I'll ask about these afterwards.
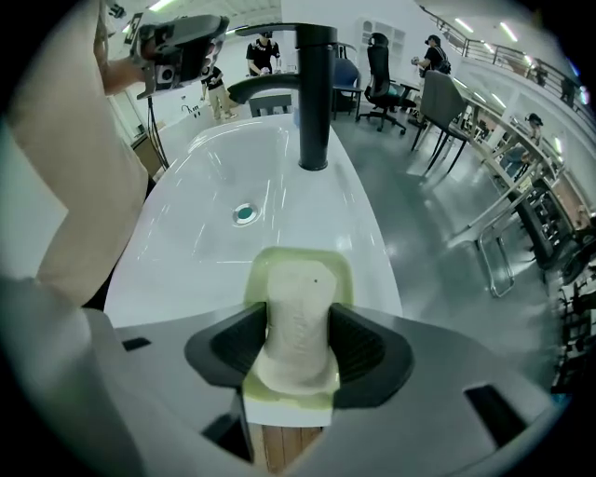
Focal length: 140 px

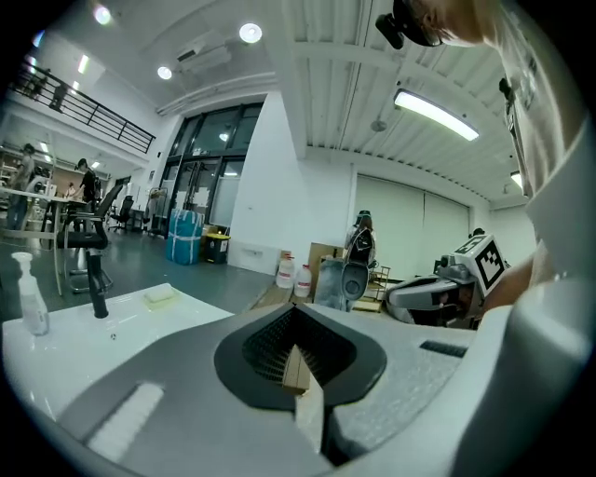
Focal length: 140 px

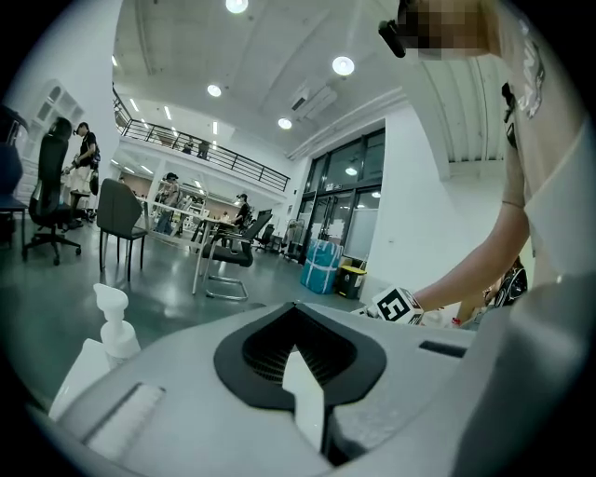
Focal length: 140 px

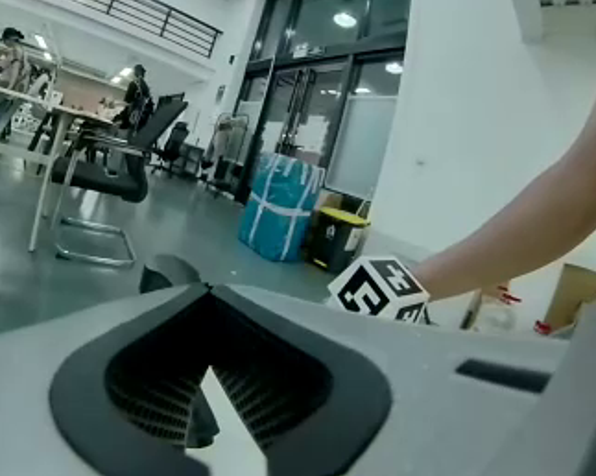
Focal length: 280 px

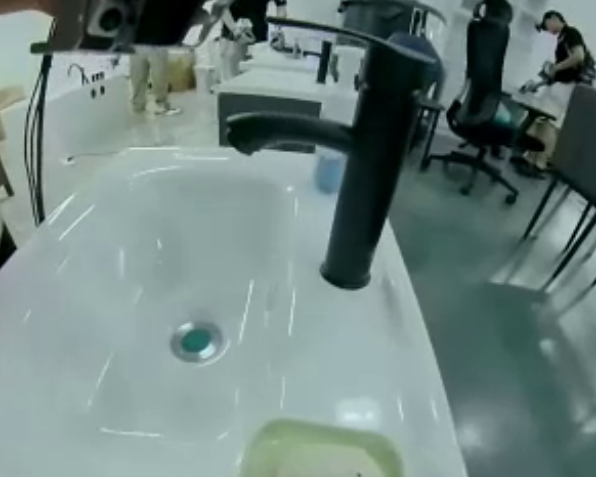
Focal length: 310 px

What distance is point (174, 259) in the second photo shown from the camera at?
199.8 cm
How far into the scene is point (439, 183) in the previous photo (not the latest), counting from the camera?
255.2 cm
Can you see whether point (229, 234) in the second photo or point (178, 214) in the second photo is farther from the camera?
point (229, 234) in the second photo
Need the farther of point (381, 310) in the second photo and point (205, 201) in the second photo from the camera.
point (205, 201) in the second photo
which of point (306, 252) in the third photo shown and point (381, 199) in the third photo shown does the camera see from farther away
point (306, 252) in the third photo shown
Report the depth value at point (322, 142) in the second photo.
250.9 cm
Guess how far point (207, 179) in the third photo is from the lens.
539.9 cm
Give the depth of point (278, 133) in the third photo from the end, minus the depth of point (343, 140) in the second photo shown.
341.3 cm
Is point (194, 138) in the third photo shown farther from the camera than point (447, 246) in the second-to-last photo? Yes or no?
yes
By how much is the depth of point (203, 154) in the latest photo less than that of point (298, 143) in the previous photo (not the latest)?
368.0 cm
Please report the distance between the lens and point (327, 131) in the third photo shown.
432.3 cm
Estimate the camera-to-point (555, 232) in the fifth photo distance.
172.8 cm
